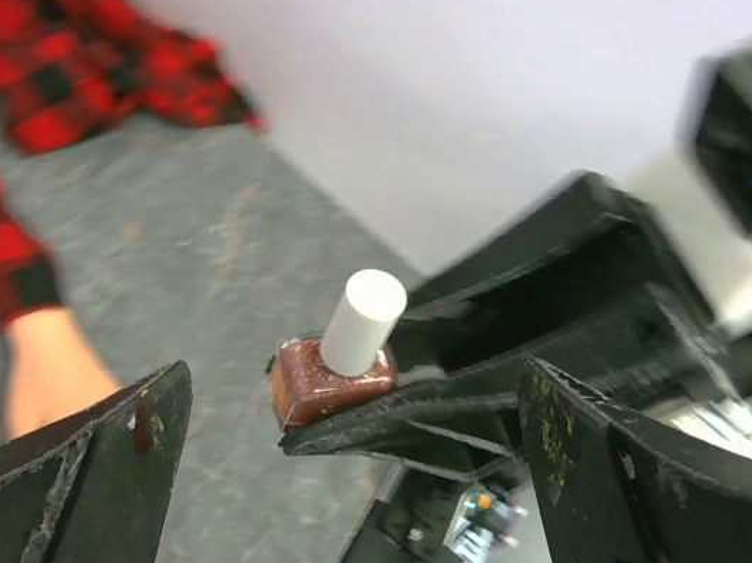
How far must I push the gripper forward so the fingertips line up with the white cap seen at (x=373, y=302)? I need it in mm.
9 mm
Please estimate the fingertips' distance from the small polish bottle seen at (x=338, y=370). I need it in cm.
1.5 cm
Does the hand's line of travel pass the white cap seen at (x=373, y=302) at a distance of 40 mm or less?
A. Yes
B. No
A
